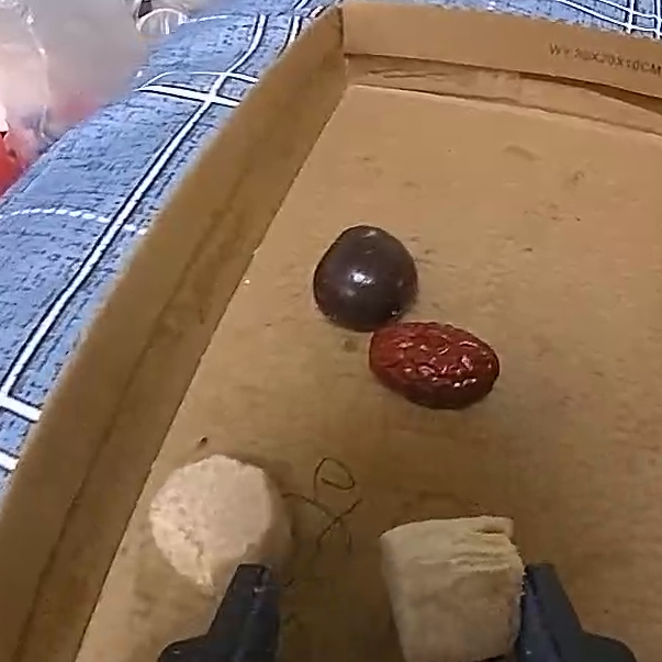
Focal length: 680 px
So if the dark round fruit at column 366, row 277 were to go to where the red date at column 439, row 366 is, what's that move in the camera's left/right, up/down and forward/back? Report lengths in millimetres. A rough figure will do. 17 millimetres right, 23 millimetres down and 11 millimetres back
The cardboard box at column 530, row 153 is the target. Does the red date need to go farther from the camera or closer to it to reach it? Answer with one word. Farther
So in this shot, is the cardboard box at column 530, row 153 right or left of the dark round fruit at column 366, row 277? Right
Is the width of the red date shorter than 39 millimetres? Yes
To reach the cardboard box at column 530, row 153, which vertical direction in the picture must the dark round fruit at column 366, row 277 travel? Up
